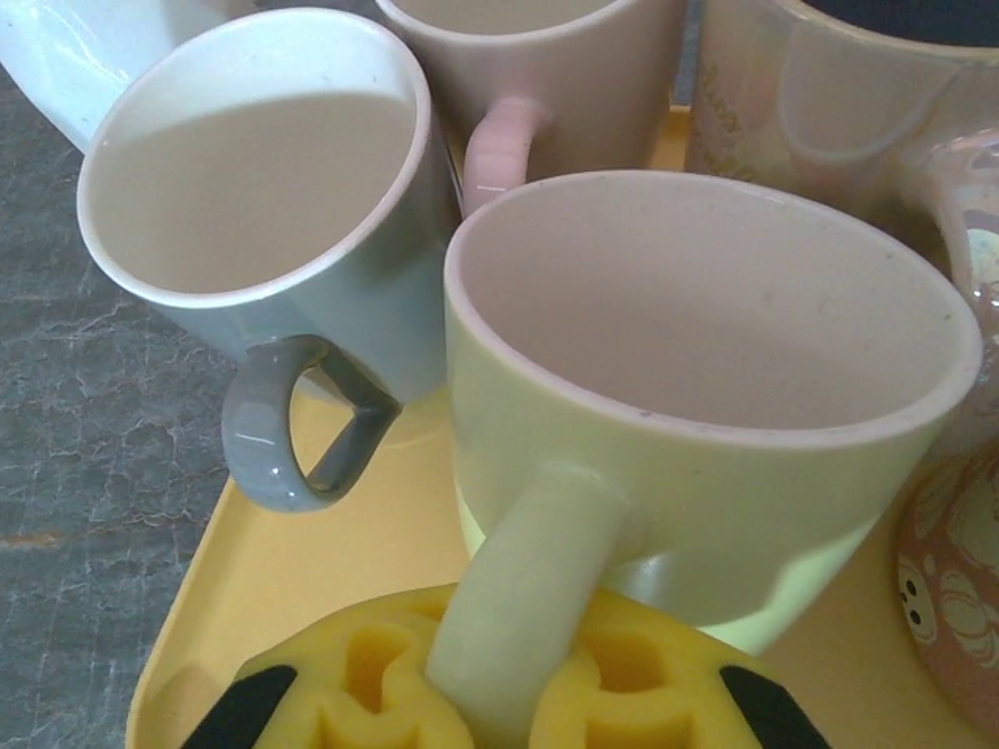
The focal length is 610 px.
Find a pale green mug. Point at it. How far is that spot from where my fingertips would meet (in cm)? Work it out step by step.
Where the fingertips would meet: pixel (508, 598), depth ~ 9.3 cm
Pale green mug: pixel (704, 468), depth ~ 7.0 cm
Ahead = object depth - fingertip depth = 7.0 - 9.3 = -2.3 cm
Right of the fingertips ~ 2.3 cm
Down from the fingertips ~ -2.4 cm
Straight-line distance = sqrt(ahead**2 + right**2 + down**2) = sqrt((-2.3)**2 + 2.3**2 + (-2.4)**2) = 4.0 cm
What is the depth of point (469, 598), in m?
0.07
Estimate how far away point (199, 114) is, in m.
0.15
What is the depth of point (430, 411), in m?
0.21
